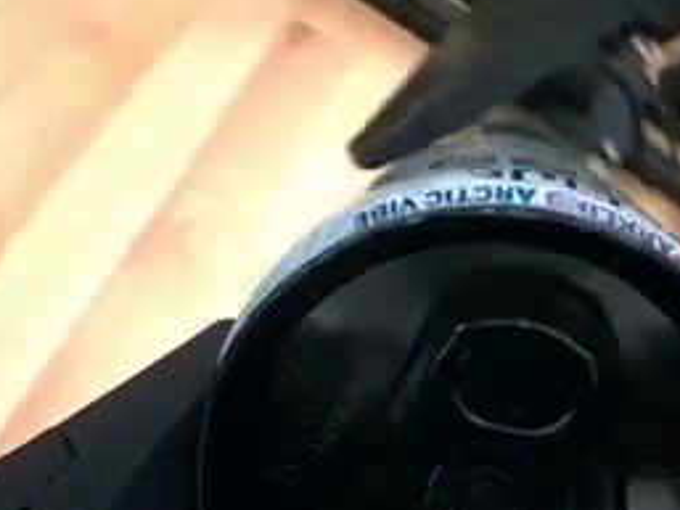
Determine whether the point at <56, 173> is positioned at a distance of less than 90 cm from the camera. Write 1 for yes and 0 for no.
1
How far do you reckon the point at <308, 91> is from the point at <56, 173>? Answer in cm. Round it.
15 cm
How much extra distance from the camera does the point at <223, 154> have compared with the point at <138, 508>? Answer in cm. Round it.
39 cm
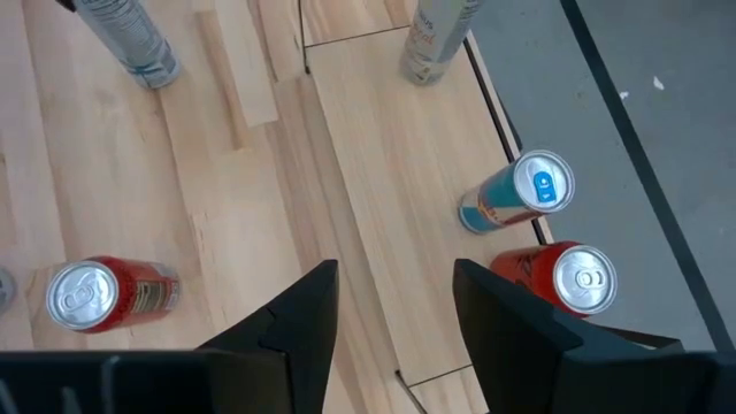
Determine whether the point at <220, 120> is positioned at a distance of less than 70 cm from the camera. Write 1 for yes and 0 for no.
1
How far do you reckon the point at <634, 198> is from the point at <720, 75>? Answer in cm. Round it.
72 cm
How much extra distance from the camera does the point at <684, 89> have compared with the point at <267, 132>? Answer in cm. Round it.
107 cm
